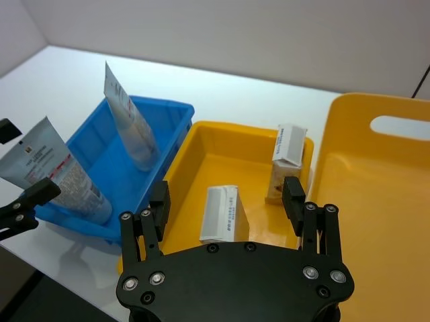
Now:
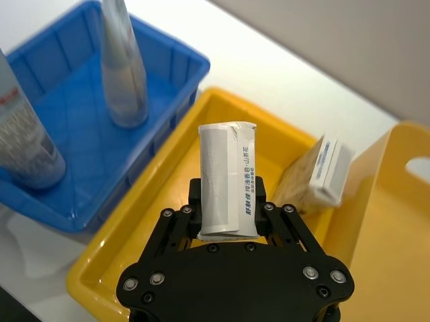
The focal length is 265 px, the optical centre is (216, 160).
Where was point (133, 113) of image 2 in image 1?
[148, 157]
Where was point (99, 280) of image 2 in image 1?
hidden
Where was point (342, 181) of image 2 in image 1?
[299, 150]
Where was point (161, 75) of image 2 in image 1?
[166, 128]
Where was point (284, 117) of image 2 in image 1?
[268, 128]
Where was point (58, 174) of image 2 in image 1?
[107, 213]
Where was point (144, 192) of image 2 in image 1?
hidden
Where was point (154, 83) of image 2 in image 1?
[163, 136]
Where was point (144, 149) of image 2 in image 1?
[157, 174]
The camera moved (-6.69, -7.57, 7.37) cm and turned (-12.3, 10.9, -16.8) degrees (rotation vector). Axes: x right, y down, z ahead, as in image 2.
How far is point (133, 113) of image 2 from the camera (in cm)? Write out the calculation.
In image 1: (148, 157)
Lens distortion: small
Without the rotation = (148, 157) rotated by (12.3, -10.9, 16.8) degrees = (101, 68)
Parallax in y = 68 − 113 = -45 px
Pixels from centre = 68 − 160 = -92 px
Depth = (focal length × move down − pixels from centre × move ahead) ÷ parallax = (265 × (-7.57) − (-92) × 7.37) ÷ (-45) = (-2006.05 − (-678.04)) ÷ (-45) = -1328.01 ÷ (-45) = 29.5 cm
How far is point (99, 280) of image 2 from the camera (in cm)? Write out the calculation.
In image 1: hidden, so can't triangulate
Depth ≈ 25.2 cm
